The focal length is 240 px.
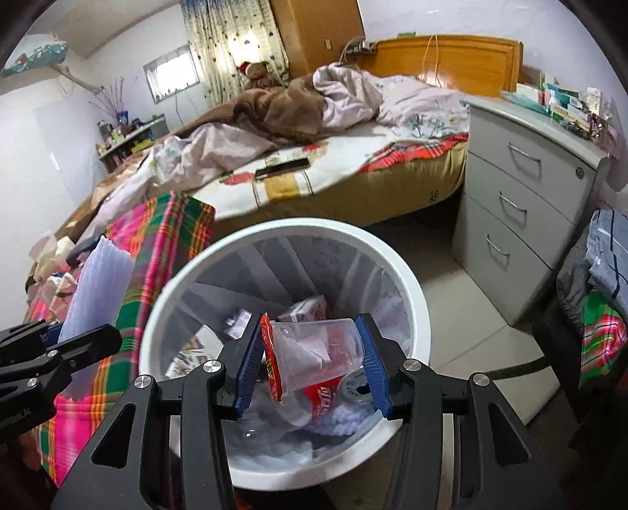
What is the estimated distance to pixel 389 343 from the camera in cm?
9.1

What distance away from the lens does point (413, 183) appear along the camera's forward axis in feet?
1.949

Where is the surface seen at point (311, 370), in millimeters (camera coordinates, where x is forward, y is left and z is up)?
(104, -2, -51)

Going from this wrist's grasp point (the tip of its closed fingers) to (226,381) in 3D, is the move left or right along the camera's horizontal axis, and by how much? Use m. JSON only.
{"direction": "left", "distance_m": 0.029}

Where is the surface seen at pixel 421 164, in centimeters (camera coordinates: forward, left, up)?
(57.5, -31.3, 26.3)

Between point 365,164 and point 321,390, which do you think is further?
point 365,164

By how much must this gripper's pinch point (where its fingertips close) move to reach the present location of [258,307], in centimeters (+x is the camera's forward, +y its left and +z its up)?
(17.1, 6.4, -2.4)

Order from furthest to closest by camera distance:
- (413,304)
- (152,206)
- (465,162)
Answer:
1. (465,162)
2. (152,206)
3. (413,304)

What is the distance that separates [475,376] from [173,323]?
0.798 ft

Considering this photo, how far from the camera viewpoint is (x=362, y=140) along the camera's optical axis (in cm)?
71.2

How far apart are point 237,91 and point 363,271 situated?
2639 mm

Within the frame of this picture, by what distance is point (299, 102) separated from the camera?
74.9cm

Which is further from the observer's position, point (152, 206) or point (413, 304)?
point (152, 206)

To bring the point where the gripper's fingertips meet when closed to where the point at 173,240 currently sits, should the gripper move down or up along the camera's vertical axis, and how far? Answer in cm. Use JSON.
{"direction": "up", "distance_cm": 6.9}

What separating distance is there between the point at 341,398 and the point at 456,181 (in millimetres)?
684

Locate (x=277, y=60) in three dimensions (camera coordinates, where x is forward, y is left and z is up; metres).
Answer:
(1.816, 0.302, 2.024)

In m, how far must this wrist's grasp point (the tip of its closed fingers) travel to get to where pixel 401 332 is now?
0.088

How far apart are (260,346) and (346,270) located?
0.539ft

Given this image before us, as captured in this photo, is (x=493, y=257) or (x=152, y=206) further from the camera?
(x=493, y=257)

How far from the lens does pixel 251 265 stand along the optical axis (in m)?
0.272

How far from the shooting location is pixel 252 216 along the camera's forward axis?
1.875 ft

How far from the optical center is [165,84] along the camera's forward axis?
69.37 inches

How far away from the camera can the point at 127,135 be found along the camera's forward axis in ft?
5.763

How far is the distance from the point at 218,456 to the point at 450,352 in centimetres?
71.2

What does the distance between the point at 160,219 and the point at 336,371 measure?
15.20 inches

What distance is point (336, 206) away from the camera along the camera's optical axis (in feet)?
1.966

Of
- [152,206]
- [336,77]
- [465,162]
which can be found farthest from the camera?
[336,77]
